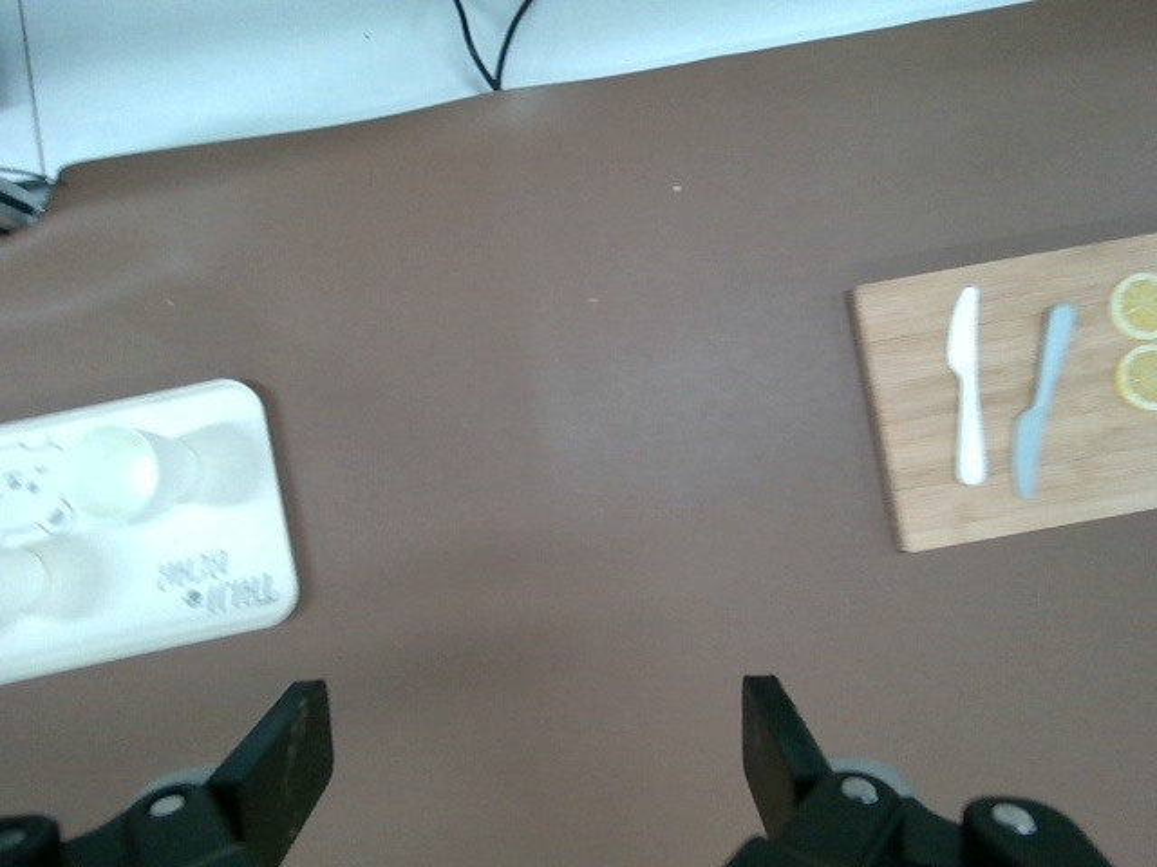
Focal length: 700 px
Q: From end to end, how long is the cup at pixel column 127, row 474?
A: Approximately 0.113 m.
